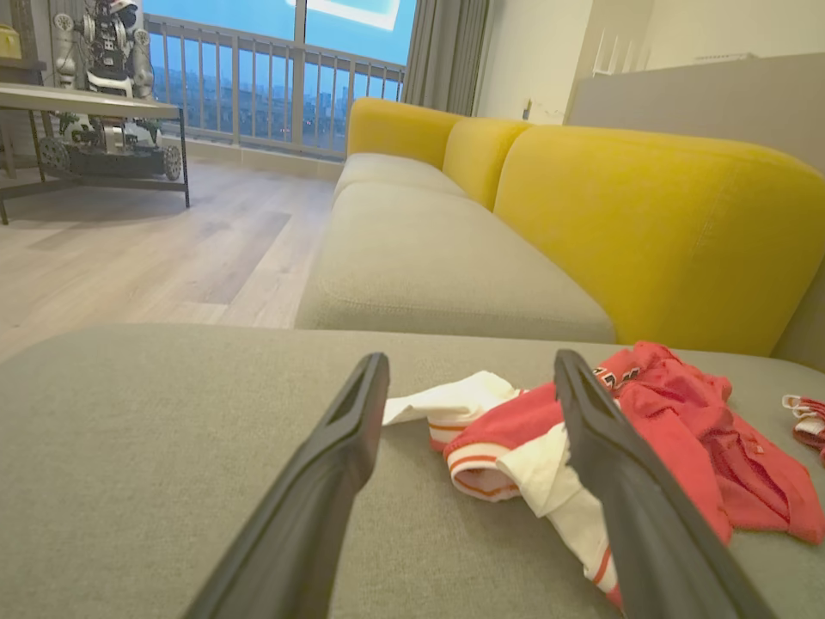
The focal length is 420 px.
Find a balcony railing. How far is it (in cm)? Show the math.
Location: (256, 104)
Endpoints: (255, 145), (276, 38)
Size in the image = √((276 - 255)² + (145 - 38)²) = 109 px
Physical size ≈ 83.9 cm
Distance from the camera = focal length × physical size / size in the image = 420 × 83.9 / 109 = 323.3 cm
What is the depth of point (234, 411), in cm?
31.7
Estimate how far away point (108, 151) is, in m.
2.23
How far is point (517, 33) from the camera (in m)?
2.50
